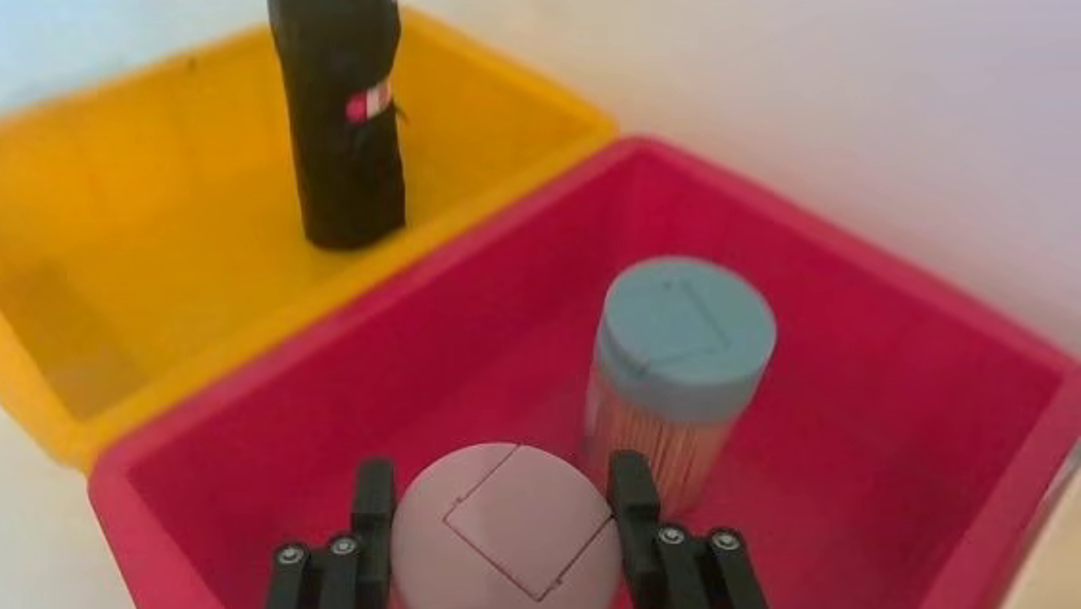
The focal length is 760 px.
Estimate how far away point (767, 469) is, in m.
0.263
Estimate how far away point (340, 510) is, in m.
0.262
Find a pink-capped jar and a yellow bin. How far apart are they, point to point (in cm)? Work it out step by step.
Pink-capped jar: at (496, 554), depth ≈ 15.1 cm
Yellow bin: at (85, 264), depth ≈ 34.1 cm
Offset in the image plane ≈ 19.3 cm
Depth offset = 34.1 - 15.1 = 19.0 cm
Total distance = sqrt(offset in the image plane^2 + depth offset^2) = sqrt(19.3^2 + 19.0^2) = 27.1 cm
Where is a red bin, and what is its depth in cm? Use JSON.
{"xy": [928, 488], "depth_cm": 25.7}
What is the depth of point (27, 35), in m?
0.495
